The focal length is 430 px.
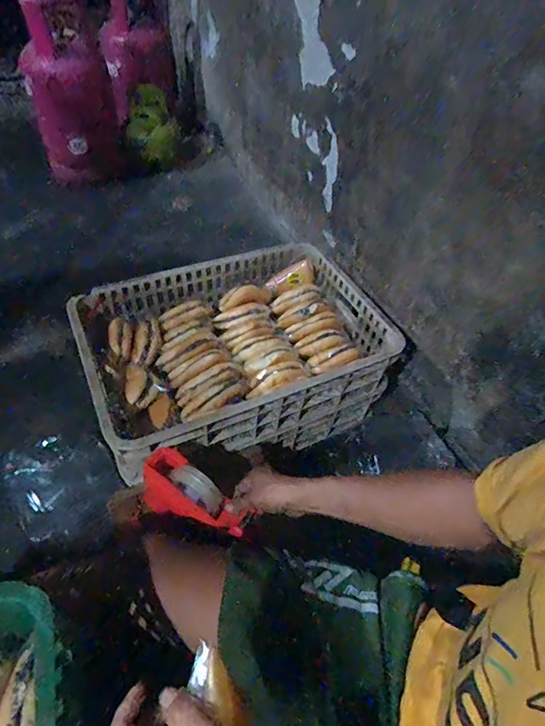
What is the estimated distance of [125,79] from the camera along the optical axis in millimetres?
1645

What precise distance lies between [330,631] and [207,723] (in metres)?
0.256

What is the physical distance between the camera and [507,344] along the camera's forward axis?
0.845 meters

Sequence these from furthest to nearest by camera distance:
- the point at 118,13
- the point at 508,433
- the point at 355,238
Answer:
the point at 118,13 > the point at 355,238 > the point at 508,433

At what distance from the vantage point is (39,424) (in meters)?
0.940

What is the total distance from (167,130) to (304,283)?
101.1 cm

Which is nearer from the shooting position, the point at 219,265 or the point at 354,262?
the point at 219,265

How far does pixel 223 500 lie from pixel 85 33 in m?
1.684

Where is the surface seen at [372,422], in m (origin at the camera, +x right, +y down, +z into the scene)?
(0.238, 0.142, 1.014)

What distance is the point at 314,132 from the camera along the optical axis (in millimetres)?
1234

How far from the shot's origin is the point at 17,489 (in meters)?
0.861

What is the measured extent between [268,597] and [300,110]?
1.290 meters

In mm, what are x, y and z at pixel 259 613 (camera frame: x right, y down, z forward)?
(-16, 305, 517)

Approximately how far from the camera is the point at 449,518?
19.19 inches

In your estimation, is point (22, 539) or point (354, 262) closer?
point (22, 539)

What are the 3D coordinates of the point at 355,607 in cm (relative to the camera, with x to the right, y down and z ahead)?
(10.1, 29.5, 51.4)

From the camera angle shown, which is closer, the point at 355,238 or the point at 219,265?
the point at 219,265

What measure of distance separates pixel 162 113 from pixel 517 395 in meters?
1.554

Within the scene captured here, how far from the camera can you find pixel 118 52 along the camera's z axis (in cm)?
162.7

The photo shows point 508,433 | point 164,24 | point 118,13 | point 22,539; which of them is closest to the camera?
point 22,539

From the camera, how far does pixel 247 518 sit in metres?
0.626

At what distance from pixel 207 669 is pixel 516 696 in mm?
203

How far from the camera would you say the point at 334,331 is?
3.190 ft
